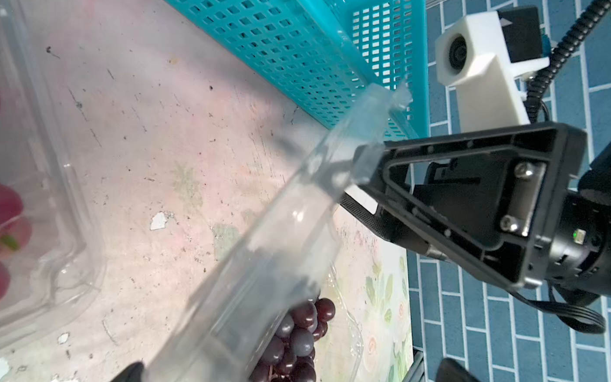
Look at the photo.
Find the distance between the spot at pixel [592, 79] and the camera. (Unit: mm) 525 mm.
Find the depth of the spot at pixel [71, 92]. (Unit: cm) 15.0 cm.
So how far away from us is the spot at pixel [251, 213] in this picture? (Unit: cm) 25.4 cm.
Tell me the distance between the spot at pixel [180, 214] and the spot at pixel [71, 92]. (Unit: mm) 88 mm.
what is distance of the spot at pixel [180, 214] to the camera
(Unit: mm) 197 mm.
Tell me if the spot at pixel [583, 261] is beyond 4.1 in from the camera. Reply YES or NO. YES.
